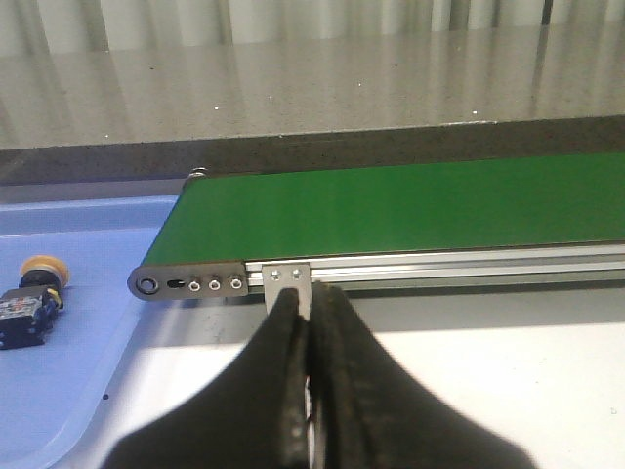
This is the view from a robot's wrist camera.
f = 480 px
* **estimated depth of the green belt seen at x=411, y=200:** 15.6 in.
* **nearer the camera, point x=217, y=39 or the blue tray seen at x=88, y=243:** The blue tray seen at x=88, y=243.
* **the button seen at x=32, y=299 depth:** 14.7 in.
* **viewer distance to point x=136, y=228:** 20.8 in.
